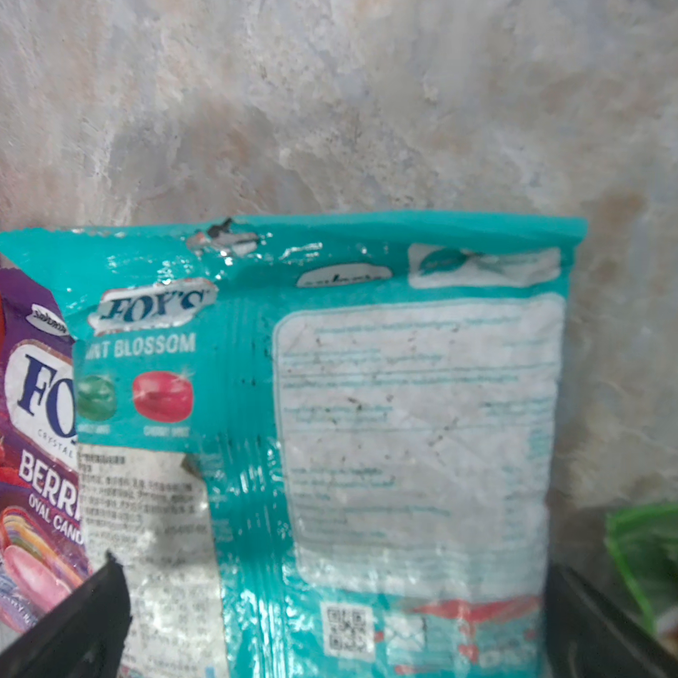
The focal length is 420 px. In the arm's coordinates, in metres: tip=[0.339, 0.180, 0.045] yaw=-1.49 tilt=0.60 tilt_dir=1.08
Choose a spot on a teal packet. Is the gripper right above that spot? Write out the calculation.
Teal packet: pixel (319, 367)
Going straight down, the gripper lands at: (330, 589)
Error right in the image ≈ -0.002 m
Error up in the image ≈ 0.047 m
Image right, in the arm's axes = (cos(yaw), sin(yaw)) = (cos(-1.49), sin(-1.49)) = (0.081, -0.997)
Image up, in the arm's axes = (-sin(yaw), cos(yaw)) = (0.997, 0.081)
Move = error right * image right + error up * image up = -0.002 * (0.081, -0.997) + 0.047 * (0.997, 0.081) = (0.047, 0.006) m
New position = tip + move = (0.339, 0.180) + (0.047, 0.006) = (0.386, 0.186) m
Distance to move = sqrt(0.047^2 + 0.006^2) = 0.047 m
Lined up (within 0.02 m)? 0.047 >= 0.02, so no
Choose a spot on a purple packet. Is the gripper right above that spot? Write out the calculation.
Purple packet: pixel (32, 562)
Going straight down, the gripper lands at: (330, 589)
Error right in the image ≈ -0.135 m
Error up in the image ≈ -0.039 m (measured parallel to the ground, though from here the point appears above the landing spot)
Image right, in the arm's axes = (cos(yaw), sin(yaw)) = (cos(-1.49), sin(-1.49)) = (0.081, -0.997)
Image up, in the arm's axes = (-sin(yaw), cos(yaw)) = (0.997, 0.081)
Move = error right * image right + error up * image up = -0.135 * (0.081, -0.997) + (-0.039) * (0.997, 0.081) = (-0.050, 0.131) m
New position = tip + move = (0.339, 0.180) + (-0.050, 0.131) = (0.289, 0.311) m
Distance to move = sqrt((-0.050)^2 + 0.131^2) = 0.140 m
Lined up (within 0.02 m)? 0.140 >= 0.02, so no
